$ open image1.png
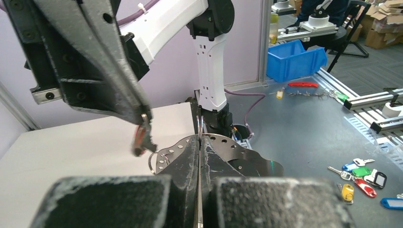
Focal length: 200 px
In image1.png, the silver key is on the right.
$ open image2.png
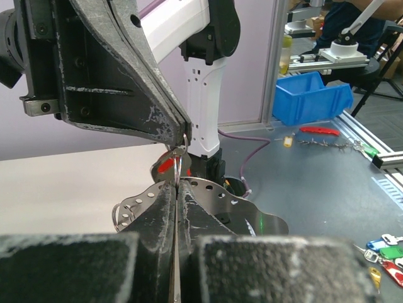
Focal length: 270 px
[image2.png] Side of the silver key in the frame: right.
